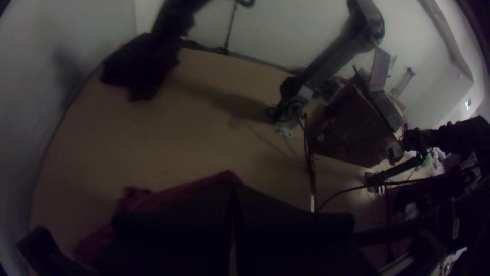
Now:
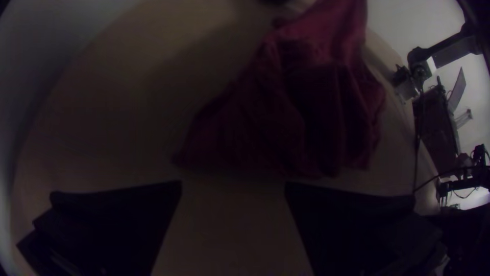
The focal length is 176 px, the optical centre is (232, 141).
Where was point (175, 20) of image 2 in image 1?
[82, 149]
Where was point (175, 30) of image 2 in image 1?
[84, 160]
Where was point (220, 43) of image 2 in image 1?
[110, 166]
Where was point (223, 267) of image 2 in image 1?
out of view
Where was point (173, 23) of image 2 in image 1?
[82, 153]
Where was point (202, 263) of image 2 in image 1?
out of view
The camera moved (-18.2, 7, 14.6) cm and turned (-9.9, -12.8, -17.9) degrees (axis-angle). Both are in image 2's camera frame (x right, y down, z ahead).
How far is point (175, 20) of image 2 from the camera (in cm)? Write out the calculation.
Match in image 1: (82, 149)
Lens distortion: too large to triangulate
Depth ≈ 25.4 cm
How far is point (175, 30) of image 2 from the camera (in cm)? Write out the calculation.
Match in image 1: (84, 160)
Lens distortion: too large to triangulate
Depth ≈ 24.6 cm
